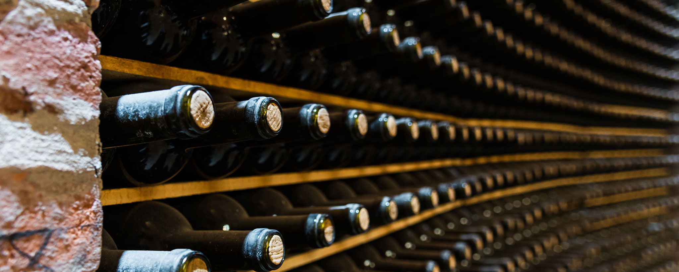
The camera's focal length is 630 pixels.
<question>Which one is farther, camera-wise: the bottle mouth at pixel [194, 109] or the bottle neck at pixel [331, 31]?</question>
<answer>the bottle neck</answer>
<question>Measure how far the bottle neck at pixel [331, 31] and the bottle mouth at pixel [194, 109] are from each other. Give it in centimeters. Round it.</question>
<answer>21 centimeters</answer>
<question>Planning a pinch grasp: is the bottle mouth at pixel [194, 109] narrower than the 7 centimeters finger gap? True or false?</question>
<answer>true</answer>
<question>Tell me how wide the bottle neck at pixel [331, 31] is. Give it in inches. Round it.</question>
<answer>1 inch</answer>
